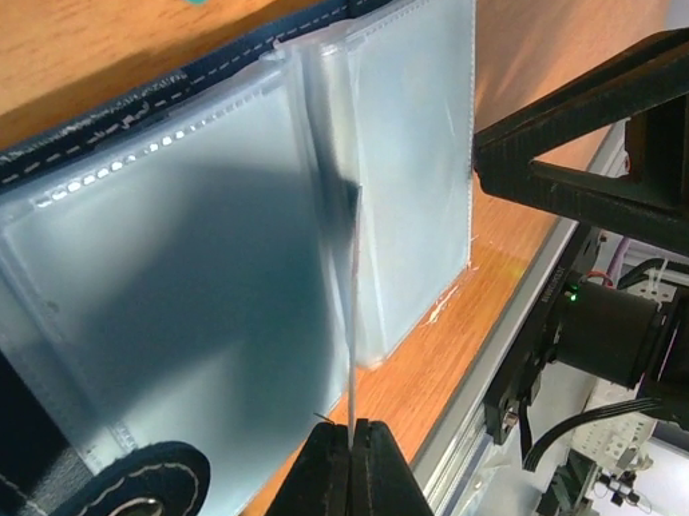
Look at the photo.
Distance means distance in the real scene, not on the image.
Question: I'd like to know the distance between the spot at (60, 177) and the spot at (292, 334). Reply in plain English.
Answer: approx 6.5 cm

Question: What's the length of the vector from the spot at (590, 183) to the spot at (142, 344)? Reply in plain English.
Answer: About 14.3 cm, straight-line.

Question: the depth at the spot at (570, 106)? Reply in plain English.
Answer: Depth: 14.8 cm.

